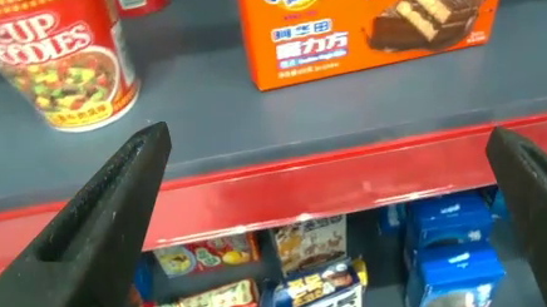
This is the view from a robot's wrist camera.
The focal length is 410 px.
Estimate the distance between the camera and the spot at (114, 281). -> Around 8.7 centimetres.
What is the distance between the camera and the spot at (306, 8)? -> Roughly 25.2 centimetres from the viewpoint.
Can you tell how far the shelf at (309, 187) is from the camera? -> 24.9 centimetres.
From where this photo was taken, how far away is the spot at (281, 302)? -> Estimated at 44.4 centimetres.
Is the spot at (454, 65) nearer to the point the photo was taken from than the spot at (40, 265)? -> no
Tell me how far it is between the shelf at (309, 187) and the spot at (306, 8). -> The distance is about 10.9 centimetres.
